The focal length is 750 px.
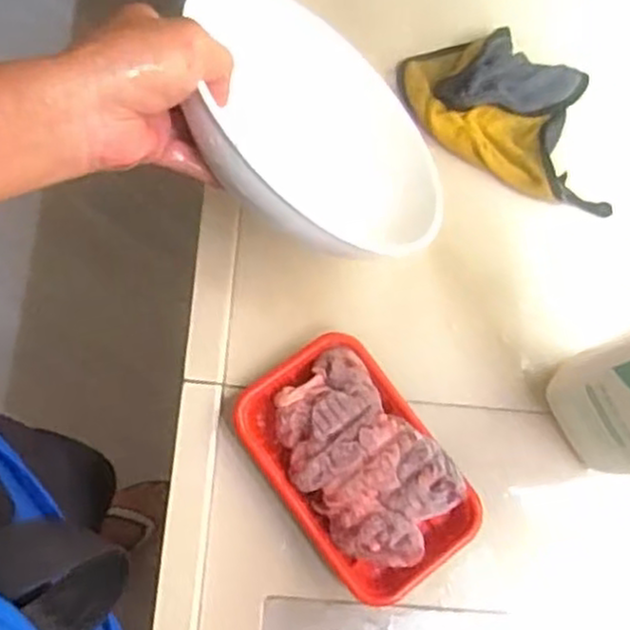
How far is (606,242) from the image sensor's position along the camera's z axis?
61.7 cm

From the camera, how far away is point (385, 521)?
506mm

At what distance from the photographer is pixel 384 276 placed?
0.576 metres

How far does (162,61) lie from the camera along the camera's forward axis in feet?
1.251

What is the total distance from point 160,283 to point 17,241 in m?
0.278

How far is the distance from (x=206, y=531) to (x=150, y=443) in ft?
2.931

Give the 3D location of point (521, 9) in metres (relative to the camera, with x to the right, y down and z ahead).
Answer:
(0.242, -0.359, 0.887)

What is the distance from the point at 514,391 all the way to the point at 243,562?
240 mm

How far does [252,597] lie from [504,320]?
278mm

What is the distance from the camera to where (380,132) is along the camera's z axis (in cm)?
54.9

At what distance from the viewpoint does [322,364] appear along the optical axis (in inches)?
21.34

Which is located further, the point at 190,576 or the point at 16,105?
the point at 190,576

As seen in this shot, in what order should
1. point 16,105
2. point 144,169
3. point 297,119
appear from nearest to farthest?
point 16,105 < point 297,119 < point 144,169

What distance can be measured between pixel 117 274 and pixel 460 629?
1023 mm

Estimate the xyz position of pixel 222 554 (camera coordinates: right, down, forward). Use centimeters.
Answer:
(-6.6, 17.0, 53.3)

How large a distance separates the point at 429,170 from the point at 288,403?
198 millimetres

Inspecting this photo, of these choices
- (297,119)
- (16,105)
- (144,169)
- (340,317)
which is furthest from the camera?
(144,169)

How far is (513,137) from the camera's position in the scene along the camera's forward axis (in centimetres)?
62.2

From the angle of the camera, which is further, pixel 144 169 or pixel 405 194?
pixel 144 169

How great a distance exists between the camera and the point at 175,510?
21.10 inches

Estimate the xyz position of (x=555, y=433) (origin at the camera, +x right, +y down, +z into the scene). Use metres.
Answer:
(0.183, 0.090, 0.578)

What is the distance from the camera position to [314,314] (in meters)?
0.577
